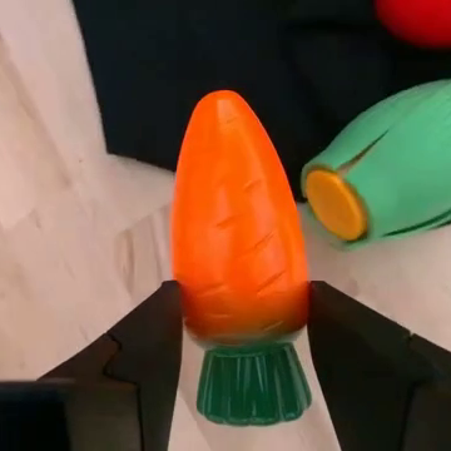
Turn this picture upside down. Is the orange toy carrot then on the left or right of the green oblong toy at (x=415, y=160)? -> Right
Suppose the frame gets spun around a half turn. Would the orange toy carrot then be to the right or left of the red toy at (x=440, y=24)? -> Right
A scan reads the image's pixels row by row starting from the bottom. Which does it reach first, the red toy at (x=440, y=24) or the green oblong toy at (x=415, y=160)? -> The green oblong toy
